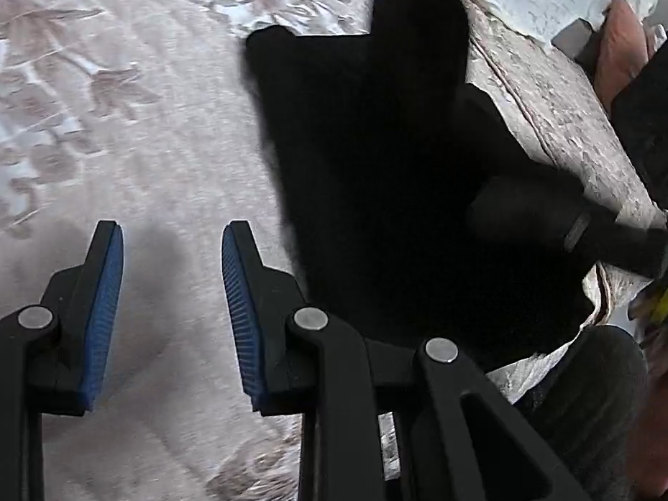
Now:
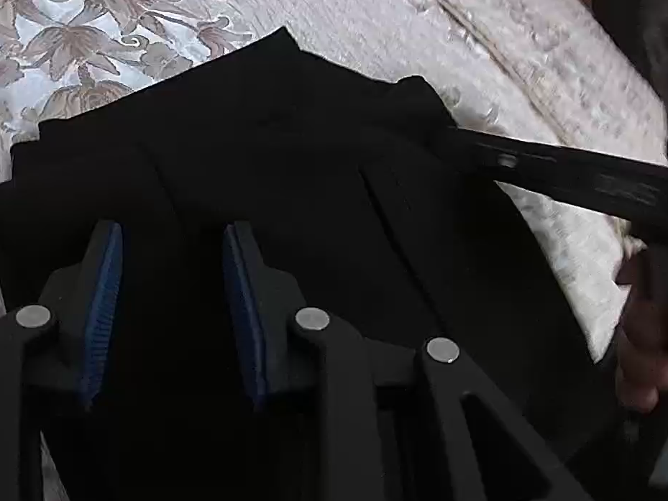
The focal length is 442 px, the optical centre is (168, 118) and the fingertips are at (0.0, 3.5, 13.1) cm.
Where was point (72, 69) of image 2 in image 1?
[266, 13]
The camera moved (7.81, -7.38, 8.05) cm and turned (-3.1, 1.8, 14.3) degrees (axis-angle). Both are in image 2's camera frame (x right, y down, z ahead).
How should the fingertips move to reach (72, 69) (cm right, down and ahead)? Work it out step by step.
In image 1: (266, 13)
Lens distortion: small
Without the rotation = (266, 13) rotated by (3.1, -1.8, -14.3) degrees = (221, -31)
Disparity in x = 221 − 72 = 149 px
Pixels from centre = 221 − 168 = 53 px
Depth = (focal length × move right − pixels from centre × move ahead) ÷ disparity = (442 × 7.81 − 53 × 8.05) ÷ 149 = (3452.02 − 426.65) ÷ 149 = 3025.37 ÷ 149 = 20.3 cm
Right of the camera = (x − centre x) × depth ÷ focal length = (72 − 168) × 20.3 ÷ 442 = -4.4 cm
Down from the camera = (y − centre y) × depth ÷ focal length = (69 − 118) × 20.3 ÷ 442 = -2.3 cm
Offset = (right, down, depth) − fingertips = (-4.4, -2.3, 20.3) − (0.0, 3.5, 13.1) = (-4.4, -5.8, 7.2) cm
If I closed now, would that point be between the fingertips? no
